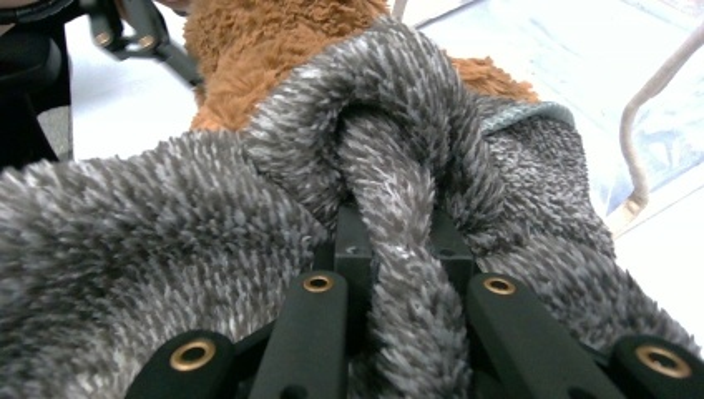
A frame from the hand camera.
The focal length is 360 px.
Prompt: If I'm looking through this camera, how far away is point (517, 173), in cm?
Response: Depth: 10.7 cm.

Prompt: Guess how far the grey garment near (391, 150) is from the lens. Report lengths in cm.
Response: It's roughly 8.6 cm from the lens.

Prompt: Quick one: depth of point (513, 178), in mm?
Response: Maybe 106 mm.

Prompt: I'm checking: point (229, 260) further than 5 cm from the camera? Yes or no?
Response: yes

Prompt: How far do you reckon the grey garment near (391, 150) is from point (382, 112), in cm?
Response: Looks like 1.0 cm.

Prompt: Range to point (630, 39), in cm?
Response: It's roughly 28.5 cm from the lens.

